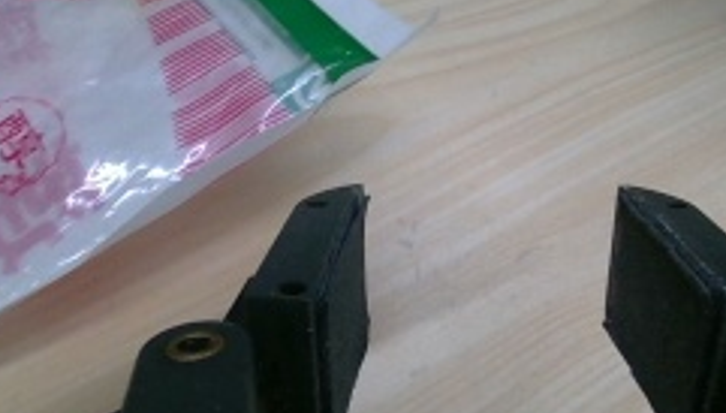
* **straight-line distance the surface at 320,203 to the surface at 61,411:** 0.08 m
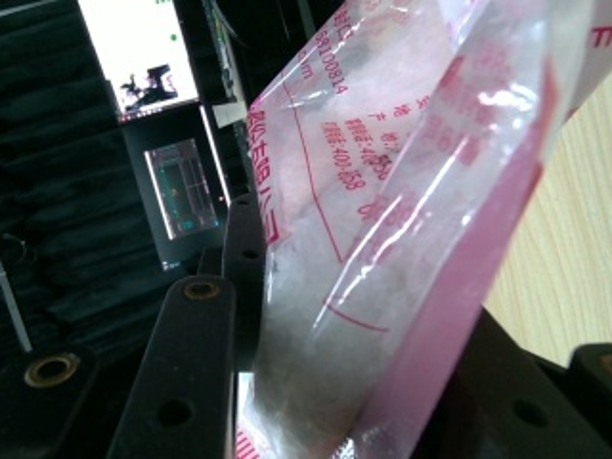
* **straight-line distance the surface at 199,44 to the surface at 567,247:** 1.80 m
